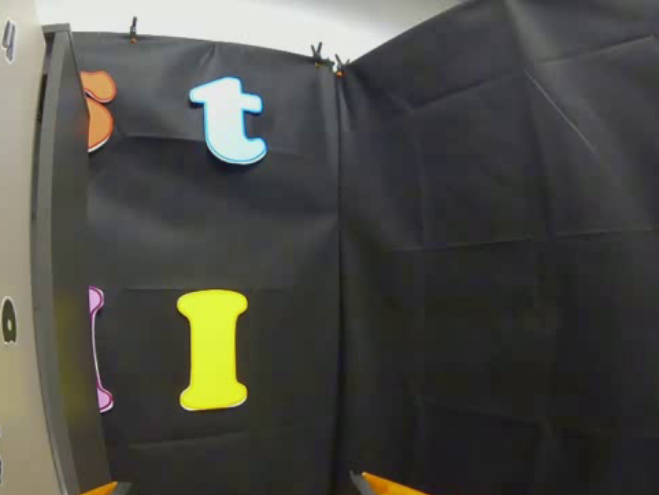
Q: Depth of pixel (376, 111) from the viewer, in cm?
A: 100.3 centimetres
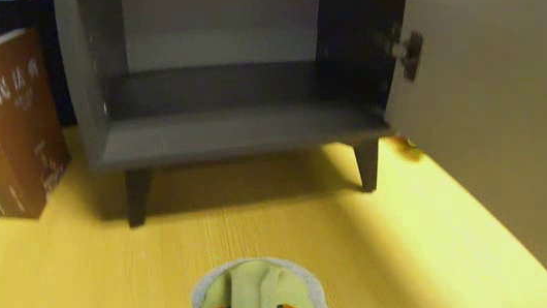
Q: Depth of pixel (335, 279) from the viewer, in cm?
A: 34.1 centimetres
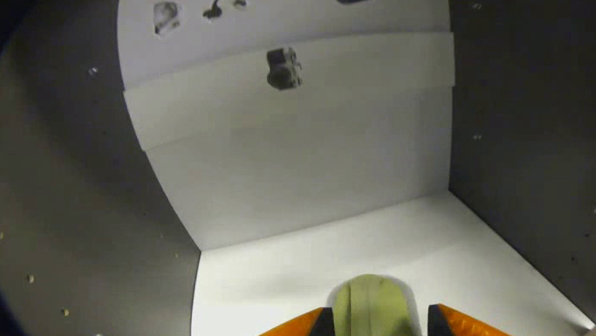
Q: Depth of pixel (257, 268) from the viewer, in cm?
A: 30.1 centimetres
